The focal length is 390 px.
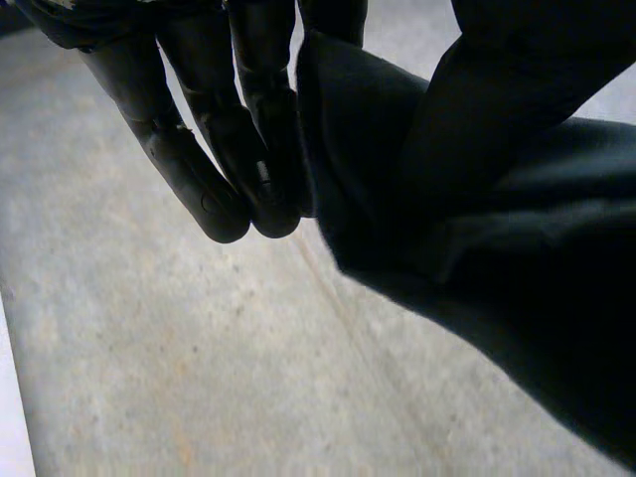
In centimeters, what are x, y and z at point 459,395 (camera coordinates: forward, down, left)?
(67.8, 26.8, -24.6)

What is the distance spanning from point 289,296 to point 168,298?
23.3 centimetres

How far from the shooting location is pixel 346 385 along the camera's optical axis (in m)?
0.683

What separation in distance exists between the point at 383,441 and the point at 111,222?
0.681m

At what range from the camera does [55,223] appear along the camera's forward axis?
819 mm

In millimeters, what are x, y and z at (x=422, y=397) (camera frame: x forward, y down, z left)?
(676, 271, -181)

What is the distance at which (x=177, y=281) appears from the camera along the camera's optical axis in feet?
2.503

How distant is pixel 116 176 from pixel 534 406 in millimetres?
947

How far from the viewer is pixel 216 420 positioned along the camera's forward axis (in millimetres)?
659

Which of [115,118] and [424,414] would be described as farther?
[115,118]

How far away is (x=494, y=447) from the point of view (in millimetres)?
644

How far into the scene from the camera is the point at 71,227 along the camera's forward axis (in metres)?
0.813

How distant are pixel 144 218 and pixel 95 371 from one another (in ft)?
1.017

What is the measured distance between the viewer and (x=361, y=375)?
0.690 meters

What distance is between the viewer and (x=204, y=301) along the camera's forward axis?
74.5cm

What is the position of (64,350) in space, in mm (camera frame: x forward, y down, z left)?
(713, 200, 470)

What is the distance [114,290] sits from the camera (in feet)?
2.482

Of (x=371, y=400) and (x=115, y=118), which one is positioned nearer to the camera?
(x=371, y=400)

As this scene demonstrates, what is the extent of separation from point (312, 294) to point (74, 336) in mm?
452

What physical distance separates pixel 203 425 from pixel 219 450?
0.159ft
